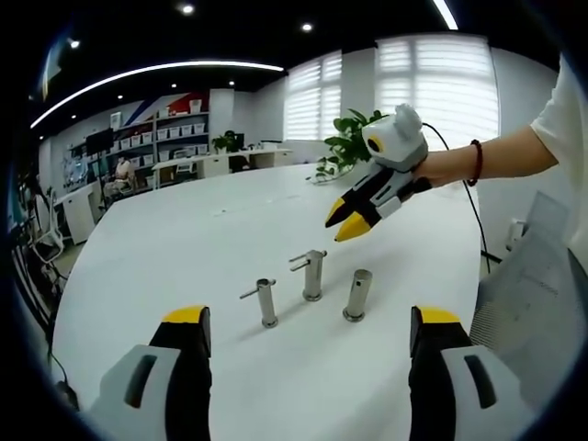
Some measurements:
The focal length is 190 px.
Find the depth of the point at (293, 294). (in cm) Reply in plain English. Roughly 24.4 centimeters.
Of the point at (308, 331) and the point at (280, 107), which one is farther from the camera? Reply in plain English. The point at (280, 107) is further.
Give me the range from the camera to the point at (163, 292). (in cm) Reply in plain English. The camera is 21.4 centimeters from the point at (163, 292).
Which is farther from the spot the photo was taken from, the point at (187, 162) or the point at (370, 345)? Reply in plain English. My answer is the point at (187, 162).
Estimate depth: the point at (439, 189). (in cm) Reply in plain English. That's 93.6 centimeters.
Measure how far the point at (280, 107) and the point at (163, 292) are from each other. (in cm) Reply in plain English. ~488.6 centimeters
